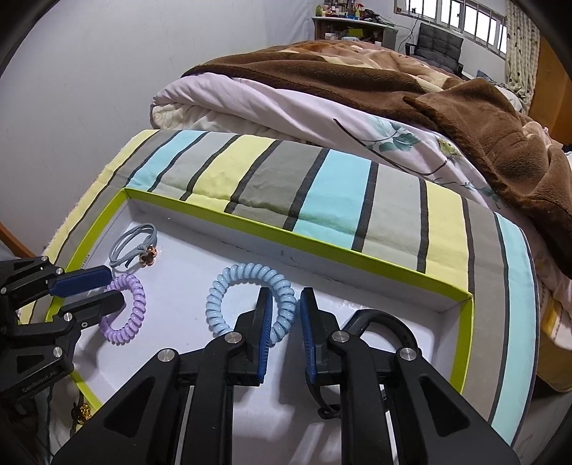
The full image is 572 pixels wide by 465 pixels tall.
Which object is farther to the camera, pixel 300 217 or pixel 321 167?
pixel 321 167

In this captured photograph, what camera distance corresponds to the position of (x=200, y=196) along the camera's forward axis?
0.598 ft

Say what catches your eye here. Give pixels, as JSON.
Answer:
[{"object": "black band", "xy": [393, 329]}]

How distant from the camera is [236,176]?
18.5 cm

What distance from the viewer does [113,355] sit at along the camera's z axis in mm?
110

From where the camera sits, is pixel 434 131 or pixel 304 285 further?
pixel 434 131

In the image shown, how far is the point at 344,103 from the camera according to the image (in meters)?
0.379

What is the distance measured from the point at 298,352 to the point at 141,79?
1.340 m

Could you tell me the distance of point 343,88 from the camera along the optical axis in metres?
0.426

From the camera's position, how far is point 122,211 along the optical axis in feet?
0.536

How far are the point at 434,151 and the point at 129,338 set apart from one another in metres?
0.434

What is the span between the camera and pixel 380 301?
0.122 meters

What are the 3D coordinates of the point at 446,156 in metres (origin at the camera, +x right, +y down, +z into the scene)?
(0.263, -0.136, 0.267)

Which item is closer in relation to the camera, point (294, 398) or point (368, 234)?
point (294, 398)

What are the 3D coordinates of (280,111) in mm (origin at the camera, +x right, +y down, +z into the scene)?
(-7, -240, 360)

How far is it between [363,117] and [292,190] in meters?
0.246

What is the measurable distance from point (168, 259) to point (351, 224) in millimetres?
138

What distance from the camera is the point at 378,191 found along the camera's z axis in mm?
171
